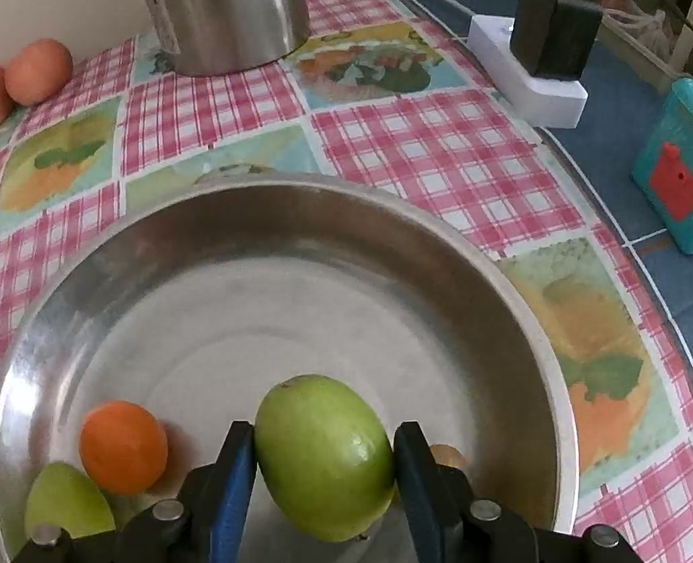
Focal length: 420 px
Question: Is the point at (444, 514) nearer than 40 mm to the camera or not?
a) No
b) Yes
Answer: a) No

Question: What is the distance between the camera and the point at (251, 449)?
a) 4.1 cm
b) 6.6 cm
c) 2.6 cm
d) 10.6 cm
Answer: d) 10.6 cm

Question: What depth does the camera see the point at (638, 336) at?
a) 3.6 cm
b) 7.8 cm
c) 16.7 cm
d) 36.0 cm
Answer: c) 16.7 cm

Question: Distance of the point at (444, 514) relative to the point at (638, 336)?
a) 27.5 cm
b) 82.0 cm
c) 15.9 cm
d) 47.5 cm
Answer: c) 15.9 cm

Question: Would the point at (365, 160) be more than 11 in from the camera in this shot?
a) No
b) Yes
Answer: a) No

